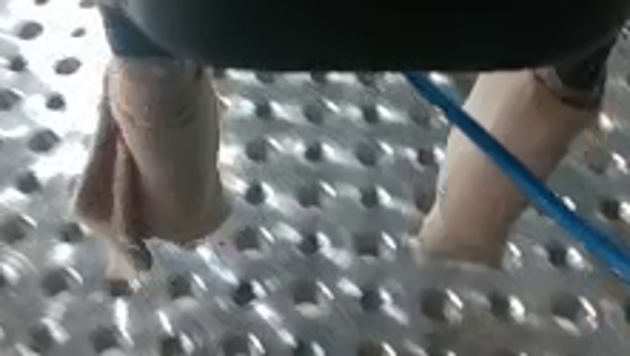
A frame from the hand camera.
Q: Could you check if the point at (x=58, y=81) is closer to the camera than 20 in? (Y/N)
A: Y.
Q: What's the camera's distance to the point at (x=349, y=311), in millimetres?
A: 191 mm.
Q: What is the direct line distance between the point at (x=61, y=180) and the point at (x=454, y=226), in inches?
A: 4.1 in.
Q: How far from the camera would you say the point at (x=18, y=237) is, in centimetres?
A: 20.4 cm.
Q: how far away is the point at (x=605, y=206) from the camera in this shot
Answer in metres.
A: 0.209 m.
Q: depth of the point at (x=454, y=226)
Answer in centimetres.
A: 16.0 cm.
